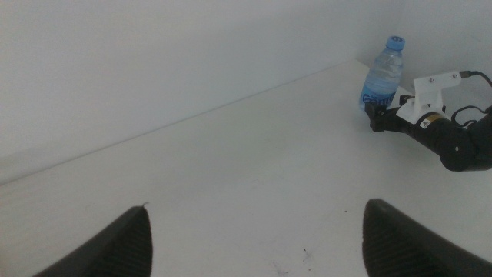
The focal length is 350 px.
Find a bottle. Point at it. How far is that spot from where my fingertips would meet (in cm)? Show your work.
Where the fingertips would meet: pixel (260, 224), depth ≈ 11.9 cm
Bottle: pixel (383, 77), depth ≈ 68.2 cm
Forward = object depth - fingertip depth = 68.2 - 11.9 = 56.3 cm
Right of the fingertips ≈ 25.7 cm
Down from the fingertips ≈ -15.2 cm
Total distance = √(forward² + right² + down²) = √(56.3² + 25.7² + (-15.2)²) = 63.7 cm
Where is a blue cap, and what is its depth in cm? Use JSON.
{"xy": [395, 43], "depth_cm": 64.9}
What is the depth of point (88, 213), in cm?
55.2
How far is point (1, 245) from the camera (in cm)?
50.6
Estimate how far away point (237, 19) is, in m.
0.643
